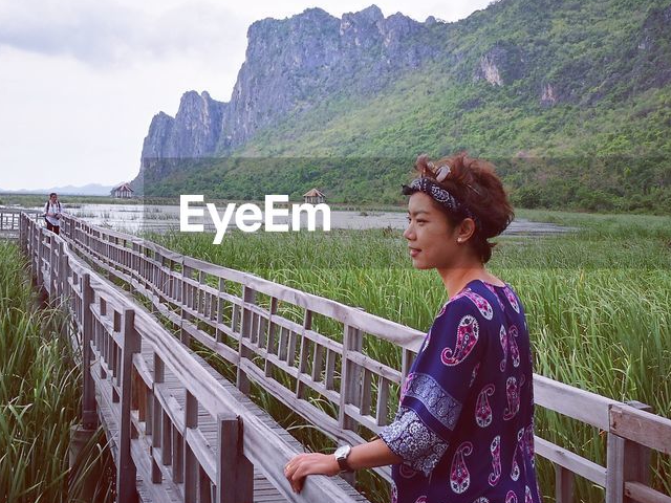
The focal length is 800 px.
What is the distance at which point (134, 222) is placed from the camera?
37247mm

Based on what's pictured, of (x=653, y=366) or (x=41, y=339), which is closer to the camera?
(x=653, y=366)

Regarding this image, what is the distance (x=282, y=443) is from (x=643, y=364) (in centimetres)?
372

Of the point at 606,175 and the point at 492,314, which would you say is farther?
the point at 606,175

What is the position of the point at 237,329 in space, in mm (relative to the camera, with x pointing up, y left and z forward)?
(-795, 1006, 8327)

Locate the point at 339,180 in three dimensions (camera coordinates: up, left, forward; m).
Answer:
(5.87, -0.31, 65.98)

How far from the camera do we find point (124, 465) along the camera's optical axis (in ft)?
12.5

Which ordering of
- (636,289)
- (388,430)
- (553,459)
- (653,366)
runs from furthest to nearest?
(636,289) → (653,366) → (553,459) → (388,430)

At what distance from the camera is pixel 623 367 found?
5.21 metres

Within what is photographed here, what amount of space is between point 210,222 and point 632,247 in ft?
77.2

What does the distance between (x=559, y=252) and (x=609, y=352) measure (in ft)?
43.3

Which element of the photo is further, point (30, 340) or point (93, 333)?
point (30, 340)

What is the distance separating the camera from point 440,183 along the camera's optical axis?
6.26ft

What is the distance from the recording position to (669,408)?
465 centimetres

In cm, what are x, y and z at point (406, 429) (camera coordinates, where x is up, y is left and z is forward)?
(-38, -15, 174)

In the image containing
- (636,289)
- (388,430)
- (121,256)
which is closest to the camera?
(388,430)

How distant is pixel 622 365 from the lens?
207 inches

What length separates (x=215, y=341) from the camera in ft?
26.5

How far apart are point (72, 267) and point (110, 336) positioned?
1976mm

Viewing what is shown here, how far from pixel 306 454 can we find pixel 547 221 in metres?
38.8

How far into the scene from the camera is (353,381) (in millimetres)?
4706

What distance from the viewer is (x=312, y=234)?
21620 mm

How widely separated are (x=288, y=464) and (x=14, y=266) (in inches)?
447
